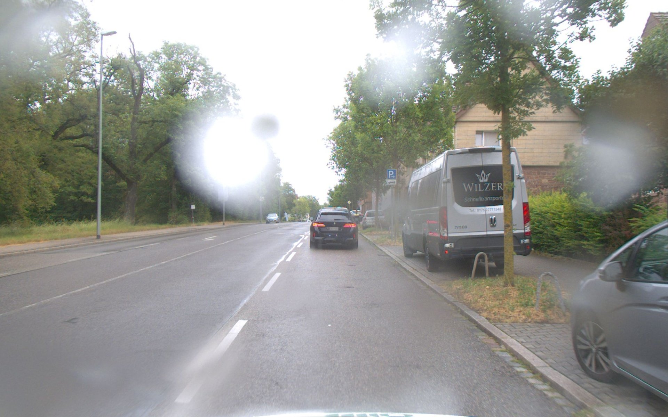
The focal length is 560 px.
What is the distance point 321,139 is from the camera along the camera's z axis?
35.4m

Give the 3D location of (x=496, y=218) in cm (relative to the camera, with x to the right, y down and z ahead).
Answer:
(333, 27, 1191)

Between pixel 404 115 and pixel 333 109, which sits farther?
pixel 333 109

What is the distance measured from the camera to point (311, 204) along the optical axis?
20894 mm

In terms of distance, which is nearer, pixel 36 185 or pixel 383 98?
pixel 383 98

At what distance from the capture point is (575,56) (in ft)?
31.6

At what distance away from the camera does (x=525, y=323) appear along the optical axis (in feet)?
24.4

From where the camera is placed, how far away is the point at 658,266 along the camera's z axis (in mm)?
4355

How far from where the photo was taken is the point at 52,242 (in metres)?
26.4

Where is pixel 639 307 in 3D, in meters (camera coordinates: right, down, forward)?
(2.30, 0.75, 4.30)

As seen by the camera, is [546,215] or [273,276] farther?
[546,215]

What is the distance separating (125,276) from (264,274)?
120 inches

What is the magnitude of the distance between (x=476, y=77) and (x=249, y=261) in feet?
29.3

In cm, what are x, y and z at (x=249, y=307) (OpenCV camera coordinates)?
(-137, 149, 853)

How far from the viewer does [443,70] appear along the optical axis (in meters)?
10.7

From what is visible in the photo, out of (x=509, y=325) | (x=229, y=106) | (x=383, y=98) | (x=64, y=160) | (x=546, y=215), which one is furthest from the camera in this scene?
(x=229, y=106)

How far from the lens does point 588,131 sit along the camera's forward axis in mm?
13073

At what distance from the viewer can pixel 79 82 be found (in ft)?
199

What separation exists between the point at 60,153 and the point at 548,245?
171 feet

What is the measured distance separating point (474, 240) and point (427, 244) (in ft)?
7.86

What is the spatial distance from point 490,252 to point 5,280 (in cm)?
1042

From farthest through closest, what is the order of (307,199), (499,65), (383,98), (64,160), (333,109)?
(64,160)
(333,109)
(383,98)
(307,199)
(499,65)

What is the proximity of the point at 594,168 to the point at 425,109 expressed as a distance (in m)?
13.9
